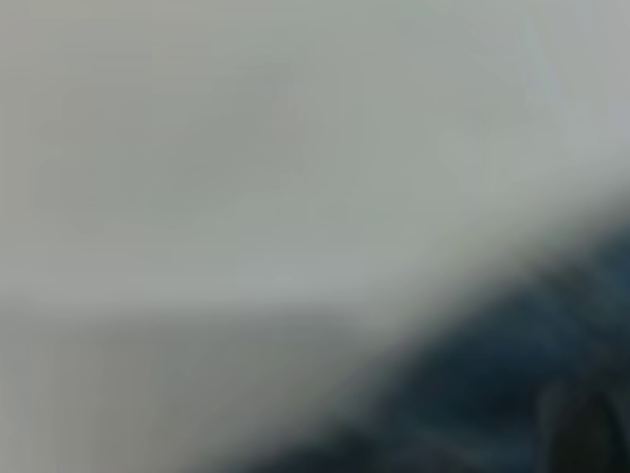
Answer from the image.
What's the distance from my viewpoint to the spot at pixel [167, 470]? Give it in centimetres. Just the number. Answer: 20.7
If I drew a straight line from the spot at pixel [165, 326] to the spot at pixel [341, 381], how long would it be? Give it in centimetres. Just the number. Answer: 3.4
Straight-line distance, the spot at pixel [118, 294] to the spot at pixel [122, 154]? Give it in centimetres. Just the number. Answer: 2.8
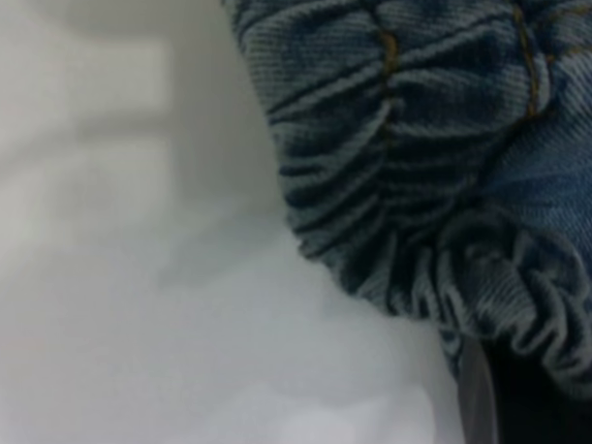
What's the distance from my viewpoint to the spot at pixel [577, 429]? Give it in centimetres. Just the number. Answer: 9.0
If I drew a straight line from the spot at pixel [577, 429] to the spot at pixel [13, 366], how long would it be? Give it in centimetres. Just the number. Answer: 11.7
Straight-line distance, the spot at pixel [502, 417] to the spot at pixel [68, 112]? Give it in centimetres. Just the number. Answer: 10.3
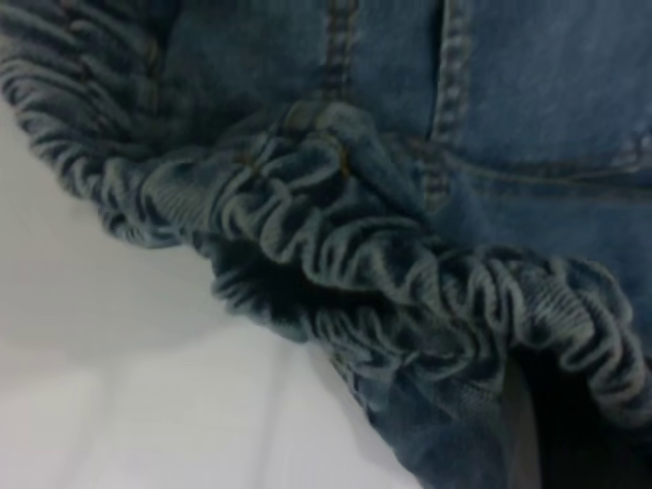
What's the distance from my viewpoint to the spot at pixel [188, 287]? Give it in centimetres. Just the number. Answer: 17.7
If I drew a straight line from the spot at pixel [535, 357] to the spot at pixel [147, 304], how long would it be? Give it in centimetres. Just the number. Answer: 10.5
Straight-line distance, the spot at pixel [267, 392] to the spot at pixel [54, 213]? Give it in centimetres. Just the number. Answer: 8.1
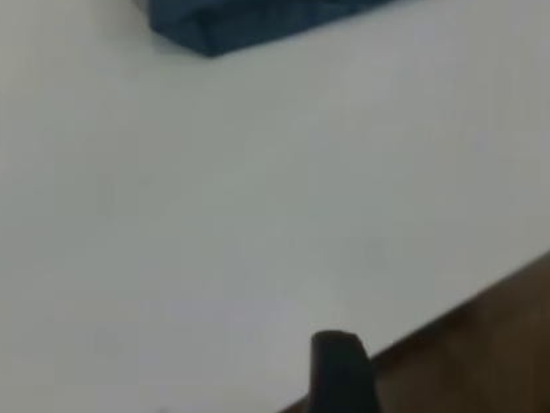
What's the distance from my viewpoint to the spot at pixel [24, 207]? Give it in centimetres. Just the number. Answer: 48.1
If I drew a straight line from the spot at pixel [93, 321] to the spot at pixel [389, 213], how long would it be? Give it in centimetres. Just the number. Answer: 18.3
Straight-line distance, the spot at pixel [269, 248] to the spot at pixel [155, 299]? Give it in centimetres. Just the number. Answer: 7.2
